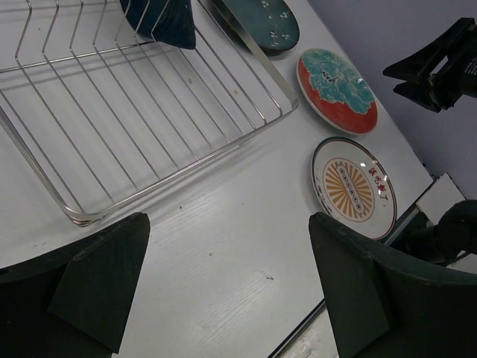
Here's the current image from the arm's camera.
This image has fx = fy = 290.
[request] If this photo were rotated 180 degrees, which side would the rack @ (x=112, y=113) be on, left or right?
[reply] right
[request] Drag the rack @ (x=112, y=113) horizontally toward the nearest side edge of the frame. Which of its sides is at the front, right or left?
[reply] left
